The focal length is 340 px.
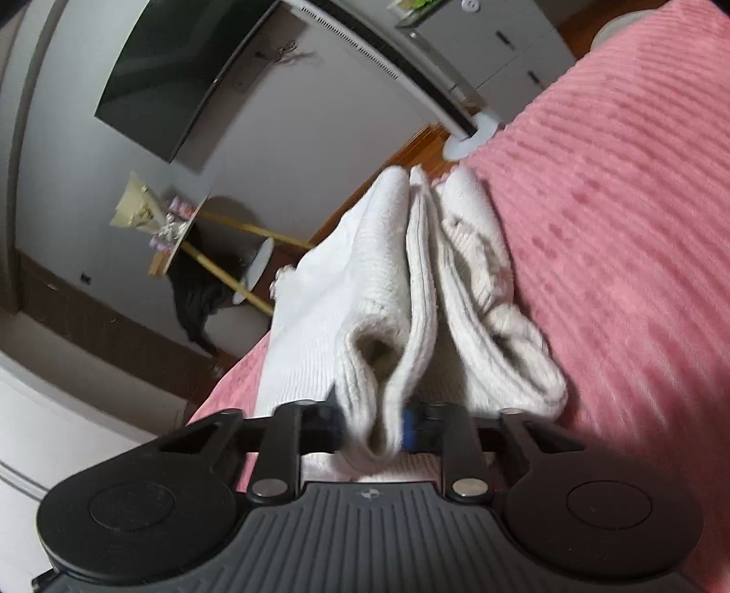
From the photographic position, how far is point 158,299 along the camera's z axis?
2077 mm

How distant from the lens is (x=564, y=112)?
186 millimetres

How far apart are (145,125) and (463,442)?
69.39 inches

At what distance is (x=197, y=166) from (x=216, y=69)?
0.556 metres

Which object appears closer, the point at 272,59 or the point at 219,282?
the point at 272,59

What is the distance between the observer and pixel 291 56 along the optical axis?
44.80 inches

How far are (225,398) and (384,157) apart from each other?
141.6 centimetres

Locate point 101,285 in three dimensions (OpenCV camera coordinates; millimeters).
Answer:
(-1988, -170, 1935)

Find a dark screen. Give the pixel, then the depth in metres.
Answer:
(182, 68), 1.010 metres

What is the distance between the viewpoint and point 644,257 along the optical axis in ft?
0.385

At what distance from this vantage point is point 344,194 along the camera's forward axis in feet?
5.508

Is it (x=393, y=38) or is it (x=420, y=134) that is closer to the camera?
(x=393, y=38)

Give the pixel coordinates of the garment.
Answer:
[365,283]

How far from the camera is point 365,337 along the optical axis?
116 mm

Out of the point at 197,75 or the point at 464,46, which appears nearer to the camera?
the point at 464,46

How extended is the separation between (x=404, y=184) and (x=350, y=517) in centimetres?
17.0

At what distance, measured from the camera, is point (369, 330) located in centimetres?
11.5

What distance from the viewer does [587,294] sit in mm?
137

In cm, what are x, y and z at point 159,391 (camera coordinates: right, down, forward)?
(-213.7, 84.3, 290.7)
